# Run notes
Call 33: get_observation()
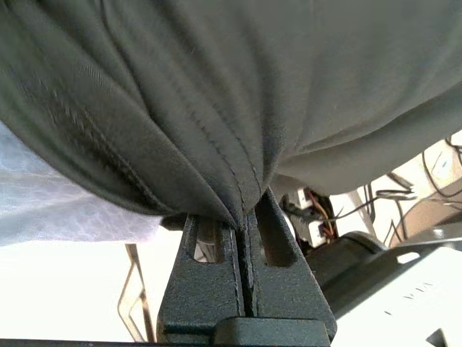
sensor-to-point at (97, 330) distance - 74 centimetres
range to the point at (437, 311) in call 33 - 33 centimetres
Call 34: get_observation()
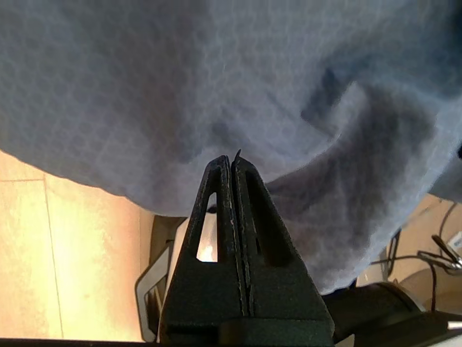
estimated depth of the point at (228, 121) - 14 centimetres
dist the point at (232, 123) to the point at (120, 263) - 71 centimetres
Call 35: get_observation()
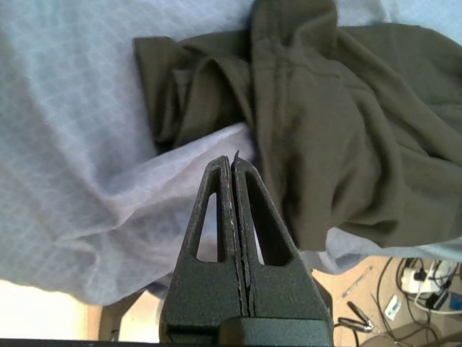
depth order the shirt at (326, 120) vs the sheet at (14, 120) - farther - the shirt
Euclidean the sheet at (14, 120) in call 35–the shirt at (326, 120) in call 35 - 18 centimetres
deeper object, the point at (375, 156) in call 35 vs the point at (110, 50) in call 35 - the point at (375, 156) in call 35
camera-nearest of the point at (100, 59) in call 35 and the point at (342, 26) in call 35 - the point at (100, 59) in call 35
